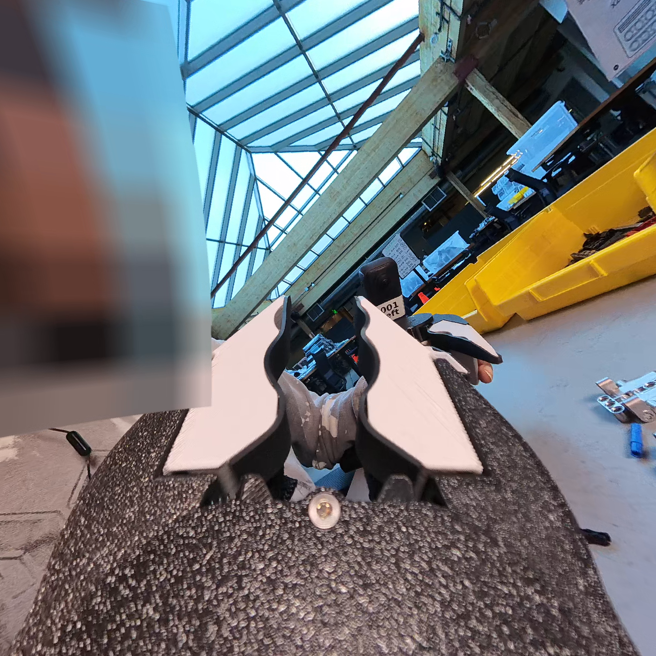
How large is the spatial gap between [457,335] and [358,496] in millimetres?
235

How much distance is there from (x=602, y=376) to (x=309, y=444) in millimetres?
397

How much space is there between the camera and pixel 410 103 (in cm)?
487.3

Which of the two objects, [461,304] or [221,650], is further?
[461,304]

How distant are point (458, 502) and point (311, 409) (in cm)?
46.7

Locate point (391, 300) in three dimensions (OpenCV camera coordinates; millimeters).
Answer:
(77, -33, 351)

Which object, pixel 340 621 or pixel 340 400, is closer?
pixel 340 621

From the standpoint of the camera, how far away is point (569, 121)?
9.877 feet

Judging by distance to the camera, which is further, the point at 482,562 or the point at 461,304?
the point at 461,304

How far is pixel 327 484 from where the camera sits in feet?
1.77

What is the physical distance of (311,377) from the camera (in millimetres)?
4328

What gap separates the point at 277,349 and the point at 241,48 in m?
5.85

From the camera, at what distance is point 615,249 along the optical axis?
29.9 centimetres

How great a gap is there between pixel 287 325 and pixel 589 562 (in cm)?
10.0

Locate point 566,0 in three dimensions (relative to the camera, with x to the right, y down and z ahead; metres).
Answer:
(0.215, -0.295, 0.262)

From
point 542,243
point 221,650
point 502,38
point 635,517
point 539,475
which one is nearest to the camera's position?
point 221,650

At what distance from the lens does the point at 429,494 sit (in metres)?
0.06

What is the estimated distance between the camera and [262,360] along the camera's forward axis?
93 mm

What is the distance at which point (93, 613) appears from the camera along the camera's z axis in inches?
1.55

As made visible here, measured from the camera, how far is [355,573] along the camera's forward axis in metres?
0.04

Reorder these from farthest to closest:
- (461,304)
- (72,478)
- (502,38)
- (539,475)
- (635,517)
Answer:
(502,38), (461,304), (72,478), (635,517), (539,475)

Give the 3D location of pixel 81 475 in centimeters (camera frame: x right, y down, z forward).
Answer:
(-20.3, 12.2, 22.7)

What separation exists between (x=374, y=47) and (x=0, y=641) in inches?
280.23
